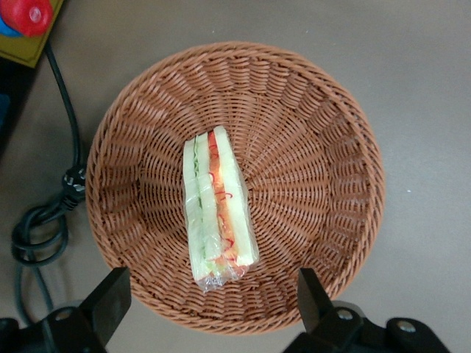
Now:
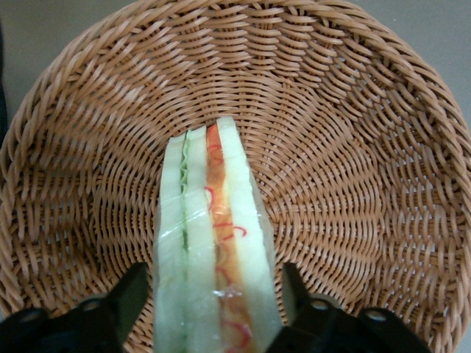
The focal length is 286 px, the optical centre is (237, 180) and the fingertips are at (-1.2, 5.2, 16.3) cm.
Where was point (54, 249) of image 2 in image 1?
[121, 215]
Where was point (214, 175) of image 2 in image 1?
[213, 165]
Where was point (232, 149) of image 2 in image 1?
[224, 148]
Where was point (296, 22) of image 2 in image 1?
[258, 64]
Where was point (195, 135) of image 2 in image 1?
[201, 139]
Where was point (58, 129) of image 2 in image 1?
[118, 142]
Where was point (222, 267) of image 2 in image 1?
[220, 213]
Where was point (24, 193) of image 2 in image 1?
[103, 183]
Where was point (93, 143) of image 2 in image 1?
[137, 148]
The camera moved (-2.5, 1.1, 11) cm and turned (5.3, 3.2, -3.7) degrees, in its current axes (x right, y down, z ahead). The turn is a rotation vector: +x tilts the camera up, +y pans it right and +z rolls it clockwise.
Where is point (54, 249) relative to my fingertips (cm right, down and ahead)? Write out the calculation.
Match in image 1: (121, 215)
Lens distortion: small
Corrected for the turn = (121, 215) rotated by (-5.3, -3.2, 3.7) degrees = (97, 235)
Disparity in x = 97 - 54 = 43 px
Pixels from centre = 97 - 237 = -140 px
Depth = (focal length * move right - pixels from centre * move ahead) / disparity = (286 * (-2.5) - (-140) * 11) / 43 = (-715 - (-1540)) / 43 = 825 / 43 = 19.2 cm
Right of the camera = (x - centre x) * depth / focal length = (54 - 237) * 19.2 / 286 = -12.3 cm
Down from the camera = (y - centre y) * depth / focal length = (249 - 180) * 19.2 / 286 = 4.6 cm
Offset = (right, down, depth) - fingertips = (-12.3, 4.6, 19.2) - (-1.2, 5.2, 16.3) = (-11.1, -0.6, 2.9) cm
If I closed now, would that point be between the fingertips? no
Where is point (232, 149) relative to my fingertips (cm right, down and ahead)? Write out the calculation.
Match in image 1: (224, 148)
Lens distortion: small
Corrected for the turn = (224, 148) rotated by (-5.3, -3.2, 3.7) degrees = (209, 173)
Disparity in y = 173 - 149 = 24 px
Pixels from centre = 173 - 180 = -7 px
Depth = (focal length * move down - pixels from centre * move ahead) / disparity = (286 * 1.1 - (-7) * 11) / 24 = (314.6 - (-77)) / 24 = 391.6 / 24 = 16.3 cm
Right of the camera = (x - centre x) * depth / focal length = (232 - 237) * 16.3 / 286 = -0.3 cm
Down from the camera = (y - centre y) * depth / focal length = (149 - 180) * 16.3 / 286 = -1.8 cm
Offset = (right, down, depth) - fingertips = (-0.3, -1.8, 16.3) - (-1.2, 5.2, 16.3) = (0.9, -7.0, 0.0) cm
If I closed now, would that point be between the fingertips? no
